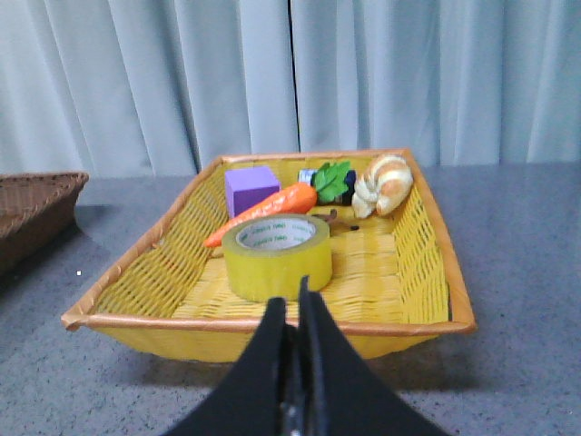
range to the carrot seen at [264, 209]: 51.7 cm
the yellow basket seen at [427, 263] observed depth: 39.2 cm
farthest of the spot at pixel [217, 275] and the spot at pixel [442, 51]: the spot at pixel [442, 51]
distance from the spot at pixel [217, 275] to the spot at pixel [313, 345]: 40.9 cm
